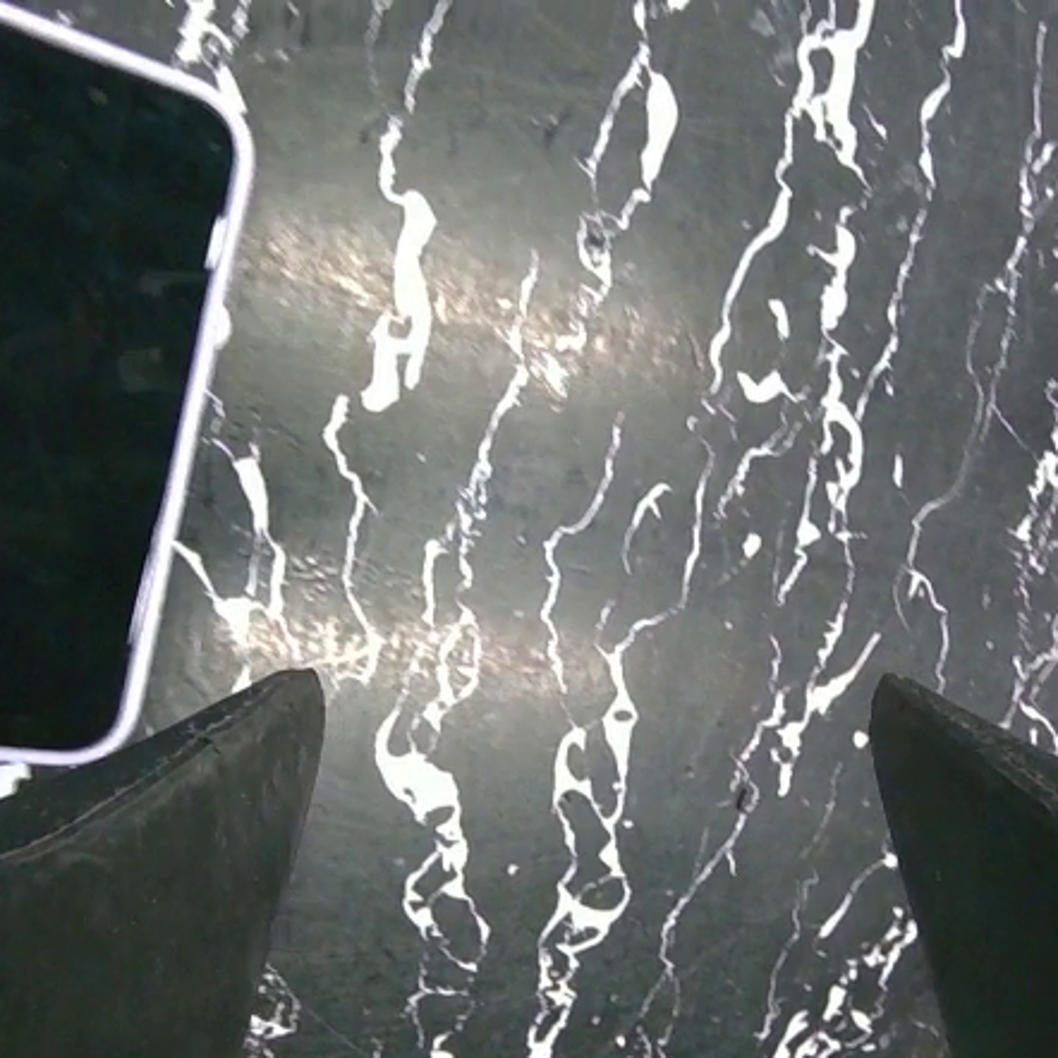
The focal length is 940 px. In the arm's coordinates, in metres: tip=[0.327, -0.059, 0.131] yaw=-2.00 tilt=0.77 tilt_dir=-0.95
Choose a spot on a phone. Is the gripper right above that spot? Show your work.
Phone: at (63, 180)
Going straight down, the gripper lands at: (413, 565)
Offset right in the image ≈ -0.071 m
Offset up in the image ≈ 0.086 m
Image right, in the arm's axes = (cos(yaw), sin(yaw)) = (cos(-2.00), sin(-2.00)) = (-0.416, -0.909)
Image up, in the arm's axes = (-sin(yaw), cos(yaw)) = (0.909, -0.416)
Move = offset right · image right + offset up · image up = -0.071 · (-0.416, -0.909) + 0.086 · (0.909, -0.416) = (0.108, 0.029) m
New position = tip + move = (0.327, -0.059) + (0.108, 0.029) = (0.435, -0.030) m
Length of the move = √(0.108² + 0.029²) = 0.112 m
Lined up (within 0.02 m)? 0.112 ≥ 0.02, so no
